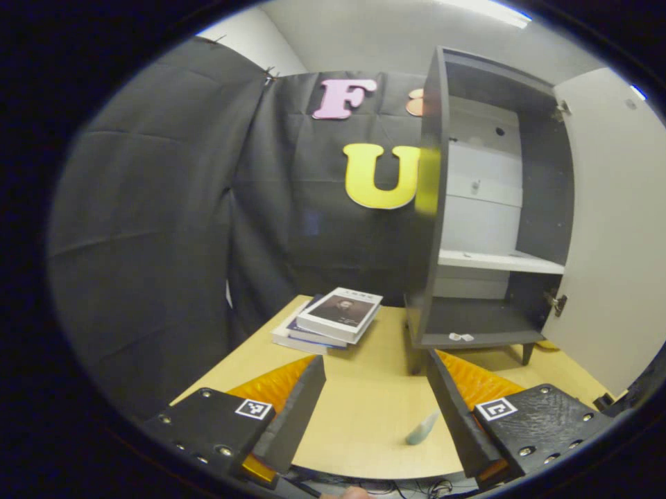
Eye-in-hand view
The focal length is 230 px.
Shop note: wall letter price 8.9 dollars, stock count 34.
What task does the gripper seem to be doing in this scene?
It seems to be reaching toward a small pale object on the table, perhaps to pick it up.
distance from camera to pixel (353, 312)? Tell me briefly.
Close to 24.0 inches.
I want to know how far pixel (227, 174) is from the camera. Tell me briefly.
Around 36.2 inches.
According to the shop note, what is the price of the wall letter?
The wall letter's price is 8.9 dollars.
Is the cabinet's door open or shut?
The cabinet's door is open.
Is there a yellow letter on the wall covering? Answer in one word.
Yes
